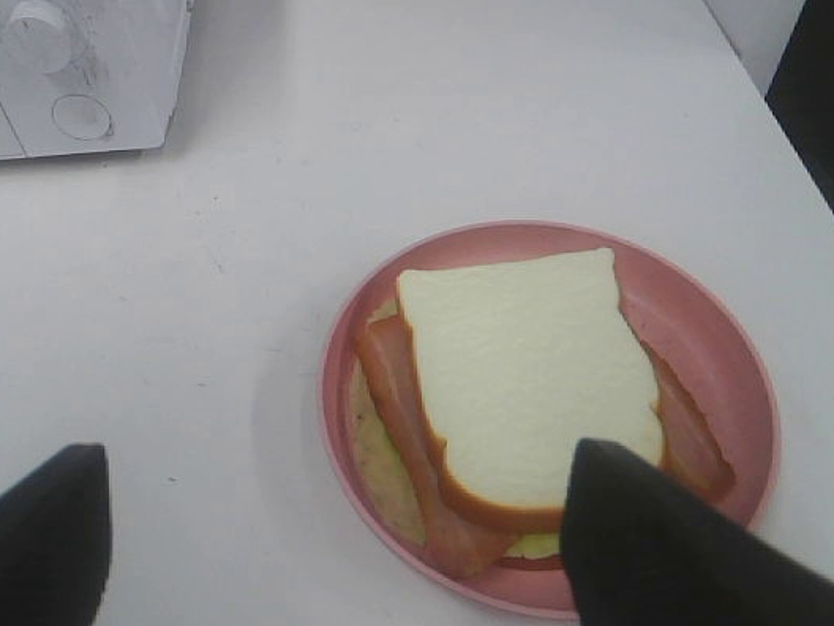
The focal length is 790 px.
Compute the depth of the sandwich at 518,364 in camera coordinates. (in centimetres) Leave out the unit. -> 35.9
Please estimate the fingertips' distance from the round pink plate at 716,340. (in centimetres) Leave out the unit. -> 32.7
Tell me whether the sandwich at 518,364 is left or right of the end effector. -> right
